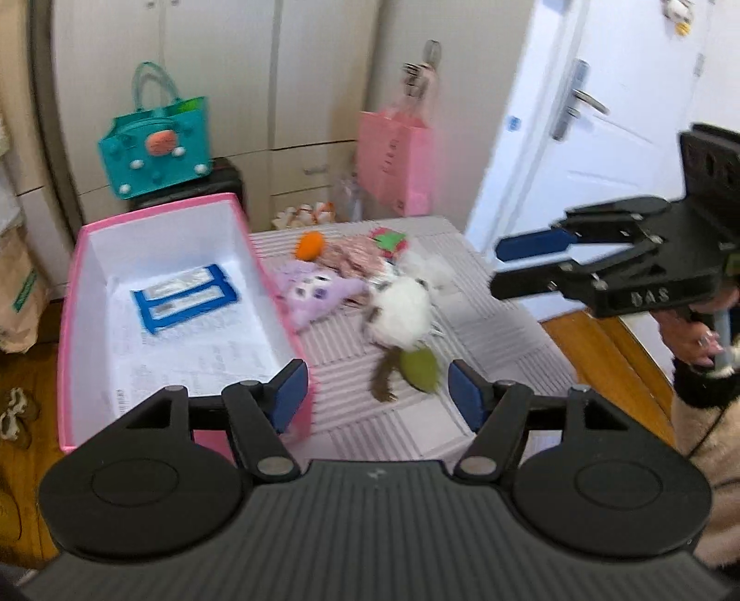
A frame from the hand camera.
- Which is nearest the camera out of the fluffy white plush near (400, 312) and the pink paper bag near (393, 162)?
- The fluffy white plush.
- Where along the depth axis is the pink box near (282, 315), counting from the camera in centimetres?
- ~28.0 centimeters.
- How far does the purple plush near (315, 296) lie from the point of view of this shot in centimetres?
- ~39.8 centimeters.
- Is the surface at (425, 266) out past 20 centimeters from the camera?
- Yes.
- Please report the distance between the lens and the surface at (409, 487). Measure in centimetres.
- ~5.4 centimeters.
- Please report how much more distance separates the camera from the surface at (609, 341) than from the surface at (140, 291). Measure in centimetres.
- ~102.1 centimeters.
